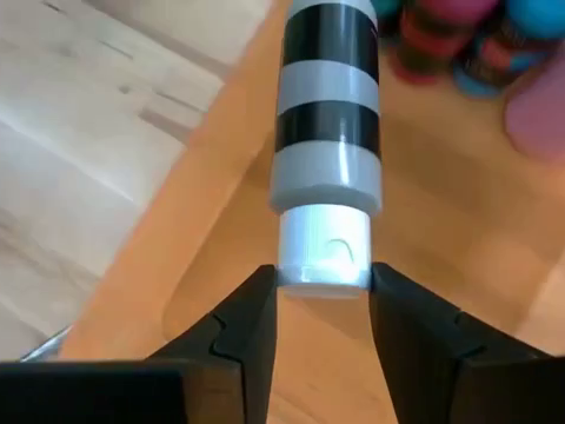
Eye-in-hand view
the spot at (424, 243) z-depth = 8.0 in
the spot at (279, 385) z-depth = 8.0 in
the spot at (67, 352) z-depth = 8.5 in
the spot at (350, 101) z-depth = 4.2 in
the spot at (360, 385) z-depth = 7.9 in
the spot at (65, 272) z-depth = 8.7 in
